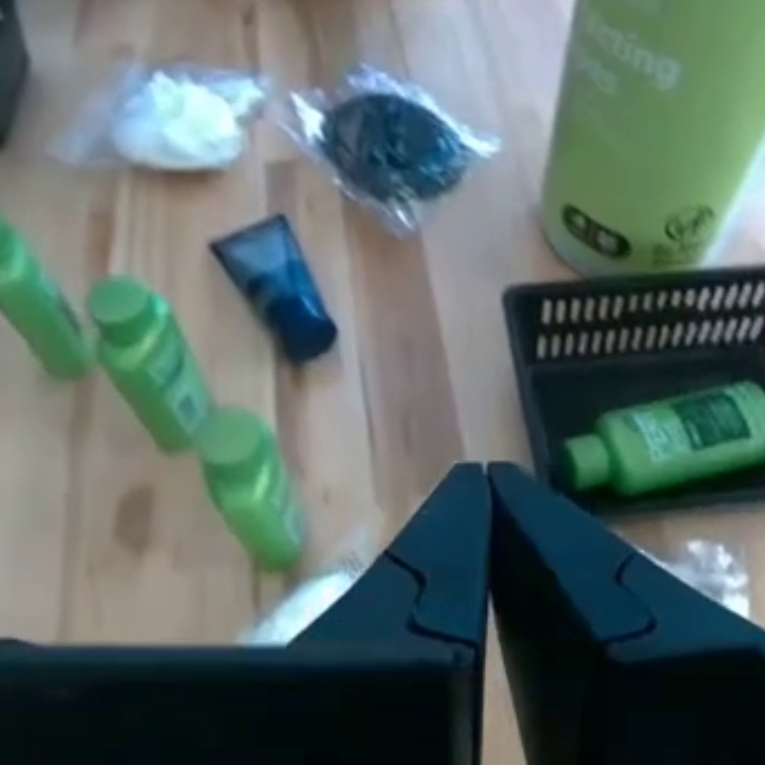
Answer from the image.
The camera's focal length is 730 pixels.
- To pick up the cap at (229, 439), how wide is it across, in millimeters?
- 23 mm
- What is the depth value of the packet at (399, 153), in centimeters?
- 43.7 cm
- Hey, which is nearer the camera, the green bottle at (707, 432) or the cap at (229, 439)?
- the cap
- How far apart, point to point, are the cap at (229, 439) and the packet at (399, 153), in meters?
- 0.254 m
